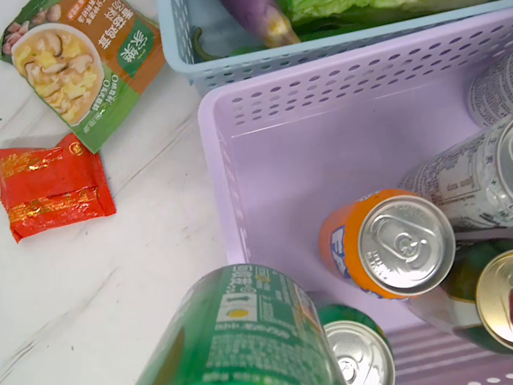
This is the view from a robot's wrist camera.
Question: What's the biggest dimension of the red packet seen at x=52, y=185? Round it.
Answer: The length of the red packet seen at x=52, y=185 is about 9 centimetres.

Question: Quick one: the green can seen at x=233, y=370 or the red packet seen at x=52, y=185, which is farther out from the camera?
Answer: Between the red packet seen at x=52, y=185 and the green can seen at x=233, y=370, the object deeper in the scene is the red packet.

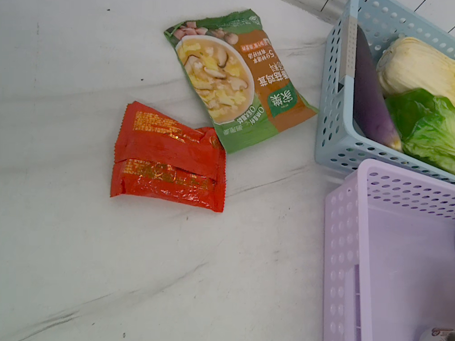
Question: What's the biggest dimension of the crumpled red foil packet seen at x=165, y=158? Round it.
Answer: The length of the crumpled red foil packet seen at x=165, y=158 is about 10 centimetres.

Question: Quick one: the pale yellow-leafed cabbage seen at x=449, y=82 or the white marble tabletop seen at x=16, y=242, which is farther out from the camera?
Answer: Between the white marble tabletop seen at x=16, y=242 and the pale yellow-leafed cabbage seen at x=449, y=82, the object deeper in the scene is the pale yellow-leafed cabbage.

